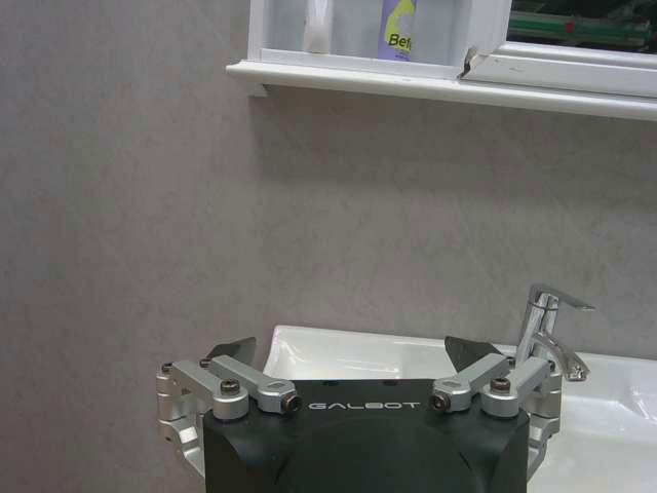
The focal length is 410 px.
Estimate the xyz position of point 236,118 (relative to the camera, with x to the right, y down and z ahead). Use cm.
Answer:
(-14.5, -20.6, 62.6)

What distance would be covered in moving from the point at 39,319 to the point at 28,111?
34.5cm

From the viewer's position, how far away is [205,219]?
65.3cm

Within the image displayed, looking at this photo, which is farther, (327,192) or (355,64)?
(327,192)

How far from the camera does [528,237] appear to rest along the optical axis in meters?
0.647

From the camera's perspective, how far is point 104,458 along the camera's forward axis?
0.737 meters

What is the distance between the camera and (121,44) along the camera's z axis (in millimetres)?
612

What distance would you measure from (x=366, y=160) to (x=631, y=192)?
42.0 centimetres

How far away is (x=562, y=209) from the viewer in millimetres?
638

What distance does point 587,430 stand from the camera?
1.876 ft

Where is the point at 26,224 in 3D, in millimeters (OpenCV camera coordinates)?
(-503, -45, 663)

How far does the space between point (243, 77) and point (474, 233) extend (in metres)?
0.414

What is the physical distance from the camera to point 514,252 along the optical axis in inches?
25.63

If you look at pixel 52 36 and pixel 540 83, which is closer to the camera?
pixel 540 83

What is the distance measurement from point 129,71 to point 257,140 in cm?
22.1

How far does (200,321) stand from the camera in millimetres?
684

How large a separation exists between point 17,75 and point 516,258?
837 millimetres

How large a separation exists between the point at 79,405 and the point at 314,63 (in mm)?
701

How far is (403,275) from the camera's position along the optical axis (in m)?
0.661

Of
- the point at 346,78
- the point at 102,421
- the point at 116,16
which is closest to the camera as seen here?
the point at 346,78

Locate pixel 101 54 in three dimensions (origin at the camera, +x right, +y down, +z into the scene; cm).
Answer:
(-35.2, -30.2, 61.5)

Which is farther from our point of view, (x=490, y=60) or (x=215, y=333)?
(x=215, y=333)

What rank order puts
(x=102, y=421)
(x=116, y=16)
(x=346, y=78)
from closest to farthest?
(x=346, y=78) → (x=116, y=16) → (x=102, y=421)
